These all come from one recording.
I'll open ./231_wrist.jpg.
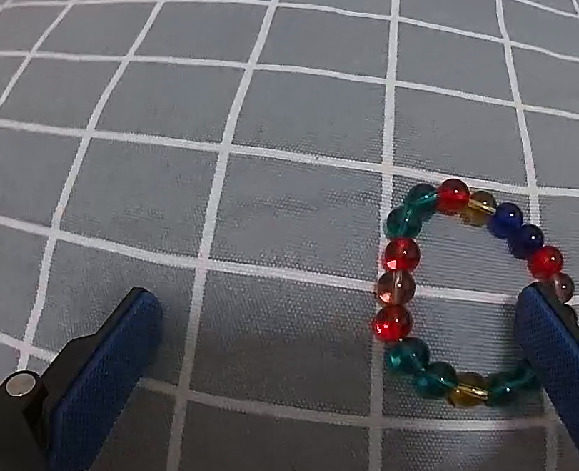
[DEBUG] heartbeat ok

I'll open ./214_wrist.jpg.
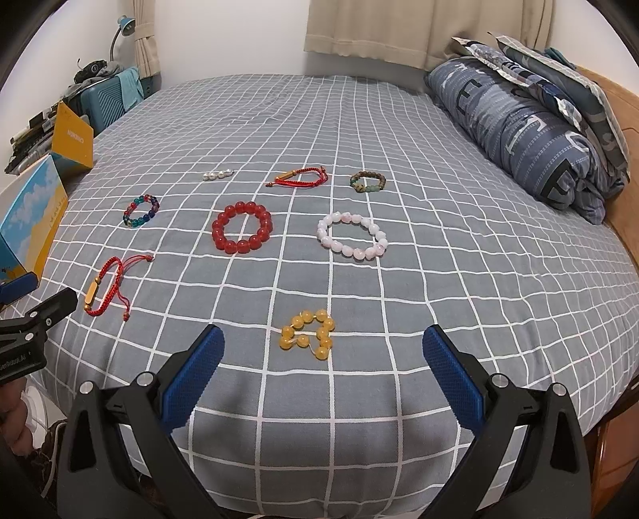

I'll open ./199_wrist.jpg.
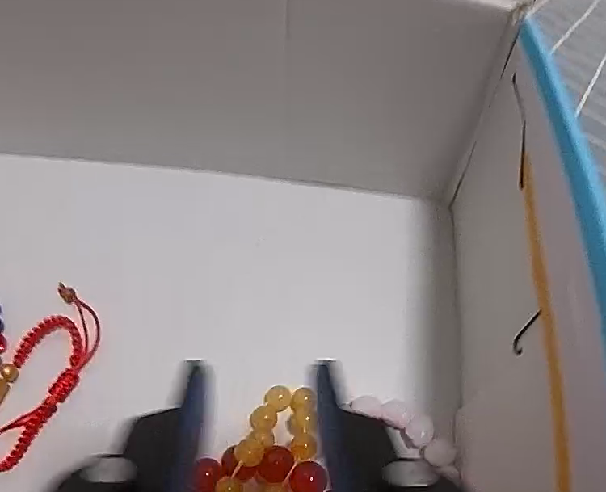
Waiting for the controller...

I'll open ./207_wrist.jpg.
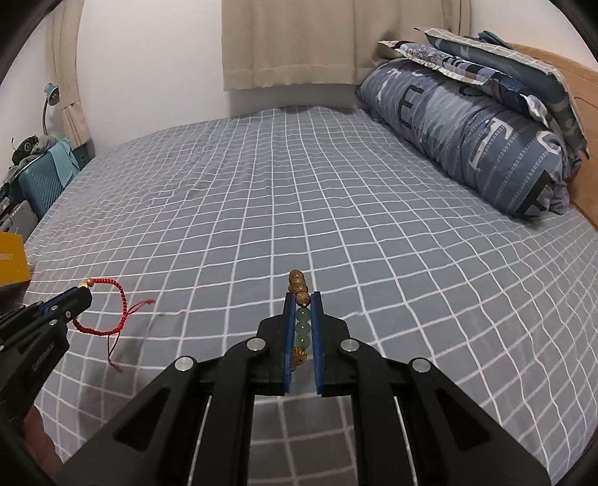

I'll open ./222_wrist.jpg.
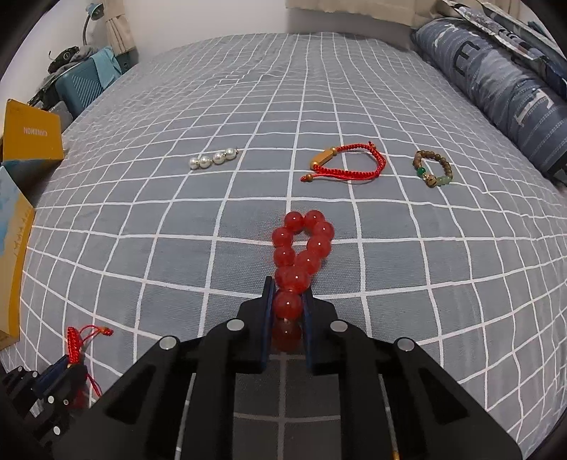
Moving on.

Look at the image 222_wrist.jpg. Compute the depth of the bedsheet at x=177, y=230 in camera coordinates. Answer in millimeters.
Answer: 150 millimeters
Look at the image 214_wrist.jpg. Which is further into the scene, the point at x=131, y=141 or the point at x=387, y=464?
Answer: the point at x=131, y=141
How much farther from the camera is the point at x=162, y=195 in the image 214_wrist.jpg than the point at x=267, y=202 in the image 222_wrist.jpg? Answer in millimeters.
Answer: 138 millimeters
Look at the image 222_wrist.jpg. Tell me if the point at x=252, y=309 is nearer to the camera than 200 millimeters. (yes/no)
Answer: yes
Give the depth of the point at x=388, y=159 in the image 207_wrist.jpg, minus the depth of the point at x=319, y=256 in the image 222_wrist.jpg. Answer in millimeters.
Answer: 465 millimeters
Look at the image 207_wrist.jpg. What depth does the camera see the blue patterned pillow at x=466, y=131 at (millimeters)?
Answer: 395 millimeters
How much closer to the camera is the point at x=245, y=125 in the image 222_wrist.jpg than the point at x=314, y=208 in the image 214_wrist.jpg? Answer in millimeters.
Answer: 48 millimeters
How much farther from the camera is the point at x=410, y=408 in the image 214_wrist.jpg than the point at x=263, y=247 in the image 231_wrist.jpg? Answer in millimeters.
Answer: 27 millimeters
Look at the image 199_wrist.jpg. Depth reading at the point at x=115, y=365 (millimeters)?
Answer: 198 millimeters
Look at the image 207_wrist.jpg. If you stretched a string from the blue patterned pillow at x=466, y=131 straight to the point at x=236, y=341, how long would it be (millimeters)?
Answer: 607 millimeters
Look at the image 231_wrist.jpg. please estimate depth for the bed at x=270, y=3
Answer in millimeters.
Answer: 163 millimeters
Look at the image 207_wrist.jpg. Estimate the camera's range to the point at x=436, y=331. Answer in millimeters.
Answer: 200 millimeters
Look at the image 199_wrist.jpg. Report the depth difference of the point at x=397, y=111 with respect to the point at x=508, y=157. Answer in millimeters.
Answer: 40 millimeters
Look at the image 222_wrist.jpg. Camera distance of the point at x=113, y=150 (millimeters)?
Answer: 243 millimeters
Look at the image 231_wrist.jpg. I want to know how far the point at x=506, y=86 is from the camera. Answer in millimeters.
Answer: 144 millimeters
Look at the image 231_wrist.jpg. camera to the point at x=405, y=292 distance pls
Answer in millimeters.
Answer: 111 millimeters
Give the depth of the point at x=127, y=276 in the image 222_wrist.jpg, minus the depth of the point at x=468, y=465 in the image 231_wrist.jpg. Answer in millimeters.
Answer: 32 millimeters
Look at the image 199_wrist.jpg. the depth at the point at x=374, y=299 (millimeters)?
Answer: 225 millimeters
